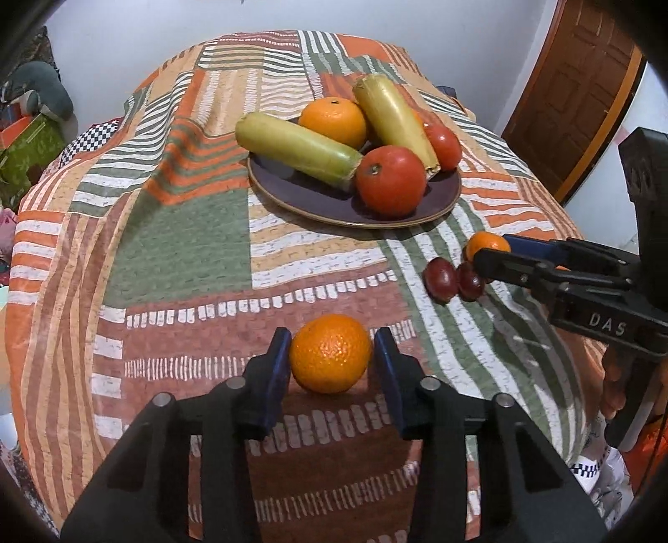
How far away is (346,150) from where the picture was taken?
17.8 centimetres

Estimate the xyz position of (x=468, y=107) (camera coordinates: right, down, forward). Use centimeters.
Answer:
(101.8, -123.5, 147.5)

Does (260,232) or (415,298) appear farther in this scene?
(260,232)

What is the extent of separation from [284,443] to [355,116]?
235 mm

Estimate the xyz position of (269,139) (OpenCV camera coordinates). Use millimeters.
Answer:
(-51, -101, 177)

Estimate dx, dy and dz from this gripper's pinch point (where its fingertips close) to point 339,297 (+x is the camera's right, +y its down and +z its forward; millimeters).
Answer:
(3, -19, 16)

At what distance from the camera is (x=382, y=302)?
146mm

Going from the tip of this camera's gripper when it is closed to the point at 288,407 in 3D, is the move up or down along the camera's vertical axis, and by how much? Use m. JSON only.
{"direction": "down", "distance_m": 0.030}

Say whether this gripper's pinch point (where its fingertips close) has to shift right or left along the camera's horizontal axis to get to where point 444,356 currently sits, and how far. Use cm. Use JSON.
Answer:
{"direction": "right", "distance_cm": 6.1}

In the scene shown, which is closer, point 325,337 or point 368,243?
point 325,337

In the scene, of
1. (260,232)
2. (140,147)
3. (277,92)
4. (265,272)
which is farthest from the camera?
(277,92)

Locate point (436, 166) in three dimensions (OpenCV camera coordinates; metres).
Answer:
(0.081, -0.082, 0.182)

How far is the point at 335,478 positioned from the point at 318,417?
32mm

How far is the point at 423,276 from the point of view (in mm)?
159

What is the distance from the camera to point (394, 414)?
0.074 metres

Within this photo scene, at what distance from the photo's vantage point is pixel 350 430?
0.100 meters

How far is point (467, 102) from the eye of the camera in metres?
1.429

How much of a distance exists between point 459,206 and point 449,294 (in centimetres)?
9.9

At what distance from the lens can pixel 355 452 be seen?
0.092 m

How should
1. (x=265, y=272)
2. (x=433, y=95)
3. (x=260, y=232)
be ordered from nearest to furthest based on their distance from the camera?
1. (x=265, y=272)
2. (x=260, y=232)
3. (x=433, y=95)

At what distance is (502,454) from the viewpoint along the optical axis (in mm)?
44

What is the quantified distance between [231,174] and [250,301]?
13.0 cm

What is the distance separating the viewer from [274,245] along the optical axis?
16.7 centimetres

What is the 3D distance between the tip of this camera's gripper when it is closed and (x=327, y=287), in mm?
30

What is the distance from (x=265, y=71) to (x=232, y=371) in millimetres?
450

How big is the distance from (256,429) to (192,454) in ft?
0.203

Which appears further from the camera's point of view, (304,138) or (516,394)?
(304,138)
